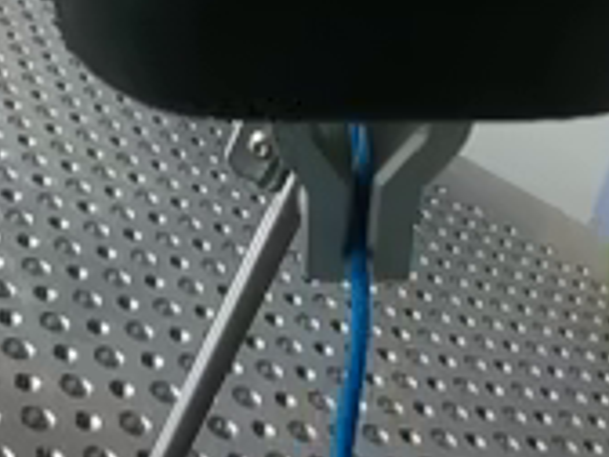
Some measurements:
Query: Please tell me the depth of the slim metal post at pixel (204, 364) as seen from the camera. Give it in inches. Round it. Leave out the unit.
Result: 10
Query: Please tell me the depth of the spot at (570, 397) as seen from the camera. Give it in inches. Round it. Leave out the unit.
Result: 17
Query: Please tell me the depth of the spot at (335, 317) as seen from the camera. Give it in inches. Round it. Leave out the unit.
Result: 16
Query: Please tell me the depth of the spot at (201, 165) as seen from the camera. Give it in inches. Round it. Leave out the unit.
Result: 18
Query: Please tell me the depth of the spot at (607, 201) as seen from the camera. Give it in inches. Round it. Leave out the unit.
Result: 29
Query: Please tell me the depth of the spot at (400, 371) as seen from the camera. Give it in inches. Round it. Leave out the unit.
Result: 16
